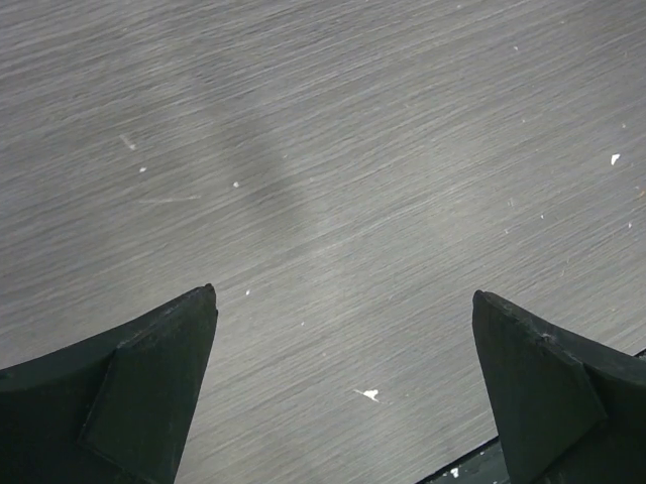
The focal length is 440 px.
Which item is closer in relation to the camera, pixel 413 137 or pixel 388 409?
pixel 413 137

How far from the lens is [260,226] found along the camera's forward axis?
0.968 ft

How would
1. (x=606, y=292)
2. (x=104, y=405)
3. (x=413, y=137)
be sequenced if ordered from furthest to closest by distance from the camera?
(x=606, y=292) > (x=413, y=137) > (x=104, y=405)

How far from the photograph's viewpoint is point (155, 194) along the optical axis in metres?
0.277

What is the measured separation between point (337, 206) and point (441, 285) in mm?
105

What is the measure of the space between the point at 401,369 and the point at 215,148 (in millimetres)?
214

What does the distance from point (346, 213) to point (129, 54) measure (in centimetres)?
16.3

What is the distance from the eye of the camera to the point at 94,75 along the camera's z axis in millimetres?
257

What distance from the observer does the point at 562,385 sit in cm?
8.4

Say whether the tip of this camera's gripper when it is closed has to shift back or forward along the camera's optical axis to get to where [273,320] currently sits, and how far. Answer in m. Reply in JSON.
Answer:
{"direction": "forward", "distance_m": 0.160}

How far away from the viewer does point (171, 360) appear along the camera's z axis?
0.113 meters

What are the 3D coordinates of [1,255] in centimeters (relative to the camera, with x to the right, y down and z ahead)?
(-18.7, 0.8, 26.5)

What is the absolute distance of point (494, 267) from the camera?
1.122 ft

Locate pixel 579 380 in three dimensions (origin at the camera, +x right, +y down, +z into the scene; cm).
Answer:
(4.8, 2.6, 7.7)

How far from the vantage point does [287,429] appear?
32.8 centimetres

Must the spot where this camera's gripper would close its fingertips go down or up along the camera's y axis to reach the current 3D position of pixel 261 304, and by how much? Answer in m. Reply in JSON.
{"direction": "down", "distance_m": 0.024}

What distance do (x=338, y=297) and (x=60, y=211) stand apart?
7.26 inches

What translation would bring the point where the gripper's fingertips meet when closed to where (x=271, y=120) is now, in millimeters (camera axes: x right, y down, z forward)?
(-40, -97, 134)

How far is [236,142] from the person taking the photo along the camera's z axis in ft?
0.923

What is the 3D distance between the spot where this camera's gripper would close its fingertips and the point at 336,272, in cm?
16.4

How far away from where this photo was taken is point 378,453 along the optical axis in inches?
13.80

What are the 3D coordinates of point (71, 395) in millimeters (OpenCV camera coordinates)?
(-42, 26, 74)

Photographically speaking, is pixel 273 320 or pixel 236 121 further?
pixel 273 320

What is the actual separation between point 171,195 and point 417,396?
0.242 m

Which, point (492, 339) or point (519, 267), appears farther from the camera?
point (519, 267)

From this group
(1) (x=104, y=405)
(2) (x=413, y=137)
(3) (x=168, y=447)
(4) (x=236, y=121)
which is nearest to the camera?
(1) (x=104, y=405)

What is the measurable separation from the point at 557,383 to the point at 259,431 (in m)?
0.278
